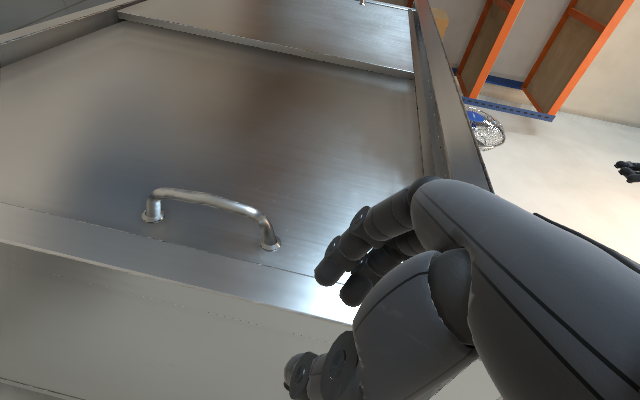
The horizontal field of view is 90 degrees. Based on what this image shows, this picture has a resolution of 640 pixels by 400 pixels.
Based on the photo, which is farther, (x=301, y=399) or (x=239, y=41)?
(x=239, y=41)

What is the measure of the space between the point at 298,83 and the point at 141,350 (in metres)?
0.476

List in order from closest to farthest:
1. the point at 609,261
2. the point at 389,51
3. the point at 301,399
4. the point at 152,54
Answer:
the point at 609,261 < the point at 301,399 < the point at 152,54 < the point at 389,51

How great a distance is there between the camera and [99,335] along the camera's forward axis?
0.353 m

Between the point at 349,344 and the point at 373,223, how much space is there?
67 millimetres

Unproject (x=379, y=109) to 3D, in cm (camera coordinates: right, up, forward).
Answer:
(10.4, 15.7, 56.1)

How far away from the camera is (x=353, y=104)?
0.562 metres

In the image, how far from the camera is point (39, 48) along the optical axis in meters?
0.545

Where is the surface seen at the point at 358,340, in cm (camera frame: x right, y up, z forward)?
(1.1, -4.1, 9.4)

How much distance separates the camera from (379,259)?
0.185 metres

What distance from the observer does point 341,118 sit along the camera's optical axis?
0.519 m

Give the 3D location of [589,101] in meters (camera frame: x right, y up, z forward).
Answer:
(1.735, 0.634, 2.076)

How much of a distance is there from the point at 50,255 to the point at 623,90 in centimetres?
282.1

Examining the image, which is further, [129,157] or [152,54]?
[152,54]

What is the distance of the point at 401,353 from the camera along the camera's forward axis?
8.4 centimetres

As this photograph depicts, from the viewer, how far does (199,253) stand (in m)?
0.265

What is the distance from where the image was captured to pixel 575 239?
0.071 meters

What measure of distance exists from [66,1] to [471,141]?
0.982m

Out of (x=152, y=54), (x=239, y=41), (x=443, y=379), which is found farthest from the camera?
(x=239, y=41)

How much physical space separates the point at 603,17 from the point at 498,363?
2.148 m

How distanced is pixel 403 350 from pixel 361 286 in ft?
0.347

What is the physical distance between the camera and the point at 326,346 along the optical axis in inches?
10.64

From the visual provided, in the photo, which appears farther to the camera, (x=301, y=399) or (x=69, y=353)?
(x=69, y=353)
